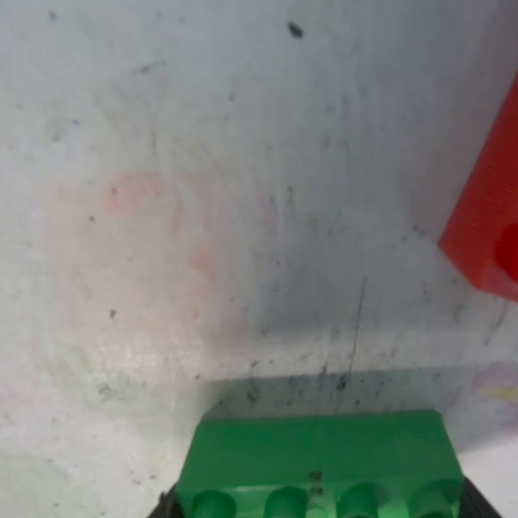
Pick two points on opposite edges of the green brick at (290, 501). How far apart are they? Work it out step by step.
Physical span ≈ 6.0 cm
Edges: (181, 506), (459, 494)
Span in the image = √((459 - 181)² + (506 - 494)²) = 278 px
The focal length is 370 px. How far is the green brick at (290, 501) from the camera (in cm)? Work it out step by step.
Depth = focal length × physical span / span in the image = 370 × 6.0 / 278 = 8.0 cm
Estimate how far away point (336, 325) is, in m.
0.087
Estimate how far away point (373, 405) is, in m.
0.096
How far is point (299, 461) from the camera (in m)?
0.083
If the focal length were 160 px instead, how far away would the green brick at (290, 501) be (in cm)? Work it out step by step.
Depth = focal length × physical span / span in the image = 160 × 6.0 / 278 = 3.5 cm
